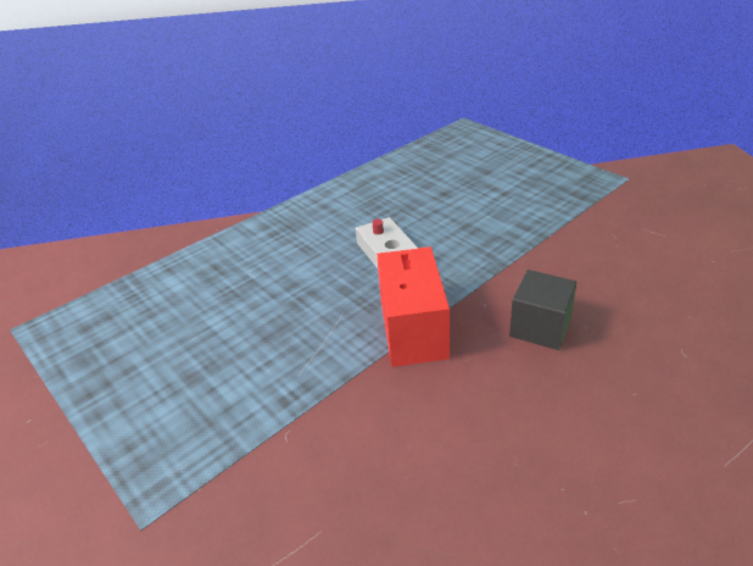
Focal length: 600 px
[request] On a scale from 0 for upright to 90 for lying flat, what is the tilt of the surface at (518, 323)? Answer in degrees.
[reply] 0
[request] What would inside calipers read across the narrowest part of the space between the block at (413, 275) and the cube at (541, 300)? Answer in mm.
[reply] 43
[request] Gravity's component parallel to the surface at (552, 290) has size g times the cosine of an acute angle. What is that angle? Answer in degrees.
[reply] 90
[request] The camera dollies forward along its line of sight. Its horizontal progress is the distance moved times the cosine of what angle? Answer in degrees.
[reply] 39
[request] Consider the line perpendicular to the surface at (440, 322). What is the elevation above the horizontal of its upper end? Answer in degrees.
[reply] 0
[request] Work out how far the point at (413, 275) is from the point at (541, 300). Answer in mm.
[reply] 83
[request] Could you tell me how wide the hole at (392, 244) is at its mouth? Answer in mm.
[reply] 12
